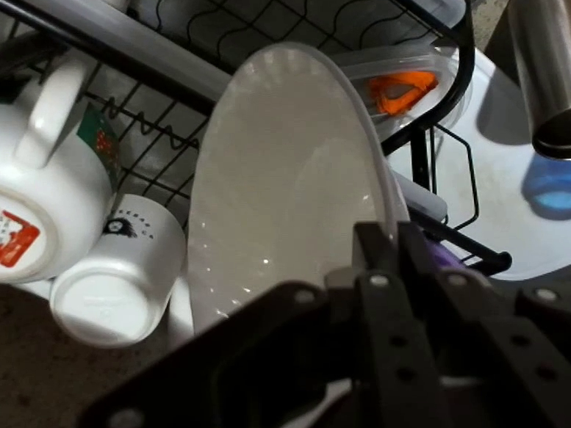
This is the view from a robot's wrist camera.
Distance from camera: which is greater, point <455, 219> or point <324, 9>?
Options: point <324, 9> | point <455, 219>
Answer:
point <455, 219>
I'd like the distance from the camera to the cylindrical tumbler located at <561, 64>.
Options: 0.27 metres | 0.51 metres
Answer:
0.51 metres
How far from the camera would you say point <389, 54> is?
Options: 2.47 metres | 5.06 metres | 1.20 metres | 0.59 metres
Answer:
0.59 metres
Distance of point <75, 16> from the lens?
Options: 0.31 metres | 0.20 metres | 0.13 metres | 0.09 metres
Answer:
0.31 metres
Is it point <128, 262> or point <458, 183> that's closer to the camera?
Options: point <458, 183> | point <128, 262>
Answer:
point <128, 262>
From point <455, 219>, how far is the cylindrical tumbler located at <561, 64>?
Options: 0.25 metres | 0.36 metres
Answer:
0.25 metres
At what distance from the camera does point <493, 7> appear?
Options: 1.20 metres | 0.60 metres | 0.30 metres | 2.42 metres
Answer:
0.60 metres
